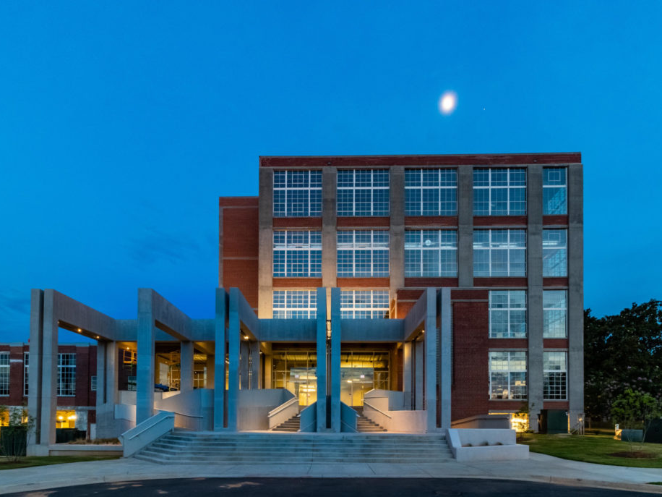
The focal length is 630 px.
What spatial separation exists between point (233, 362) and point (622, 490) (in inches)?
791

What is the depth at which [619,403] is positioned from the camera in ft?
111

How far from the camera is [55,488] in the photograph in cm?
1810

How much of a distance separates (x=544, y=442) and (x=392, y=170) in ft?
92.6

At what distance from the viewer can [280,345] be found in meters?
51.6

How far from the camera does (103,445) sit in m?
27.6

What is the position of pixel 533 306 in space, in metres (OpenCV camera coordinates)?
(16.96, 4.84, 52.78)

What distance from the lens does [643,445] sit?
1164 inches

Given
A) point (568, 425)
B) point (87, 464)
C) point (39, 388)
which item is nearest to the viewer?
point (87, 464)

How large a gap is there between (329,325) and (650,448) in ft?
76.3

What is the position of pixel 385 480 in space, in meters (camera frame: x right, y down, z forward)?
(1.72, 7.33, 19.83)

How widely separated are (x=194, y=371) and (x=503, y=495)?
1944 inches

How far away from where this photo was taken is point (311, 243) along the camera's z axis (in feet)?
179

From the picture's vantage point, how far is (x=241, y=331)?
3958 centimetres

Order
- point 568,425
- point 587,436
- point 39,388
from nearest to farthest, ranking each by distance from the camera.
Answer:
point 39,388, point 587,436, point 568,425

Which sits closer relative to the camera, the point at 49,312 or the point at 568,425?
the point at 49,312

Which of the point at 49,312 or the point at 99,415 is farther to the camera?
the point at 99,415

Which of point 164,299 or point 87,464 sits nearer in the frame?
point 87,464

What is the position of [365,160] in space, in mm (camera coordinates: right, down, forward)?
(2998, -7650, 54882)

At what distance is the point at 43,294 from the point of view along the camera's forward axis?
30927 millimetres

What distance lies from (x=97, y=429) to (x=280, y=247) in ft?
69.8

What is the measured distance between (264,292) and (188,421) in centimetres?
2235

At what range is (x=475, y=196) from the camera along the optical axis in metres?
54.6
